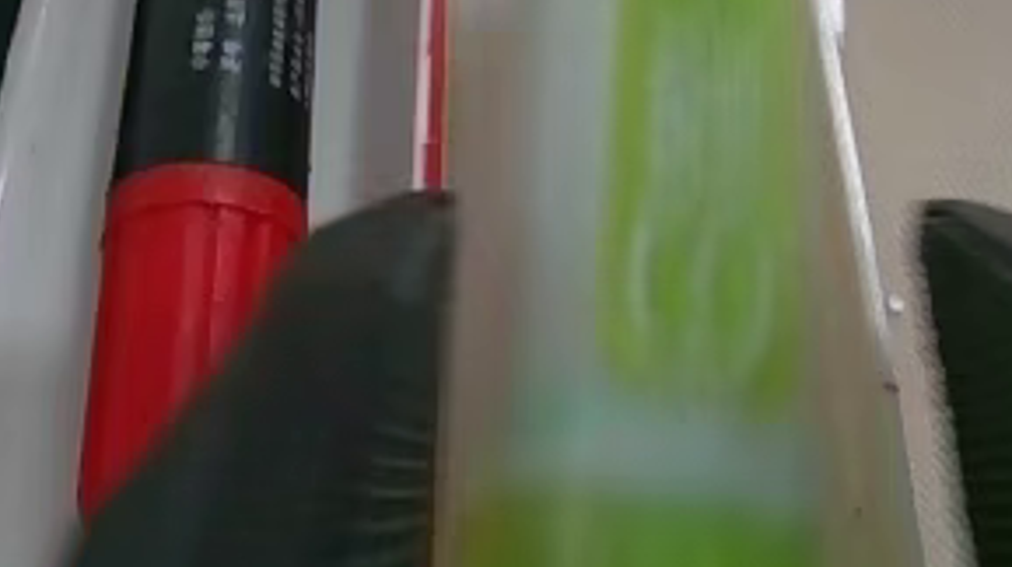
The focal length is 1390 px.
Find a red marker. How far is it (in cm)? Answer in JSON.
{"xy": [218, 5], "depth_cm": 13.5}
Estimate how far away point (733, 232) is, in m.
0.114
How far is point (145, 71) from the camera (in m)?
0.133
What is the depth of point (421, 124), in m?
0.128
